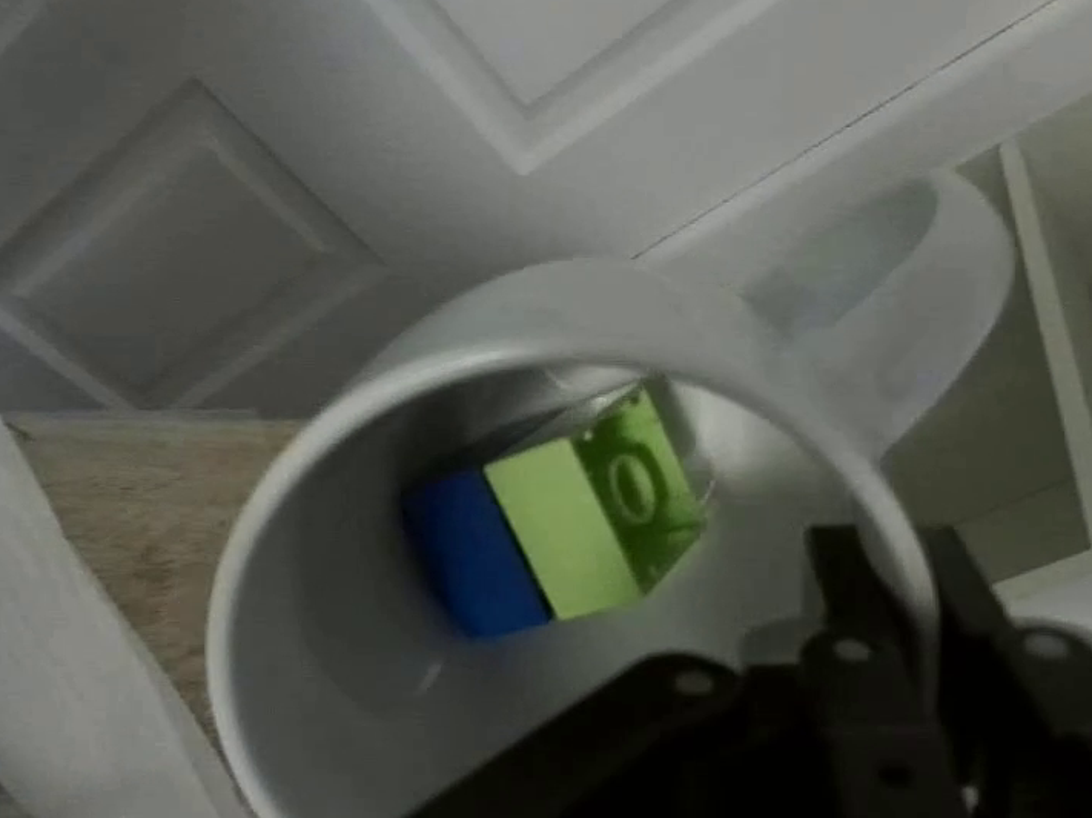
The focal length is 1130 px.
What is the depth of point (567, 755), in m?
0.108
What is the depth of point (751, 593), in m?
0.219
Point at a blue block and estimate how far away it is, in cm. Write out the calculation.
Position in the image: (456, 524)
Edge pixels: (433, 479), (506, 634)
Size in pixels = √((506 - 433)² + (634 - 479)²) = 171 px
True size ≈ 3.2 cm
Depth = focal length · true size / size in pixels = 1130 · 3.2 / 171 = 21.1 cm
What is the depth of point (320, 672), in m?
0.176
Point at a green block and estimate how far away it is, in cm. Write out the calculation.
Position in the image: (592, 493)
Edge pixels: (568, 438), (645, 593)
Size in pixels = √((645 - 568)² + (593 - 438)²) = 173 px
True size ≈ 3.1 cm
Depth = focal length · true size / size in pixels = 1130 · 3.1 / 173 = 20.2 cm
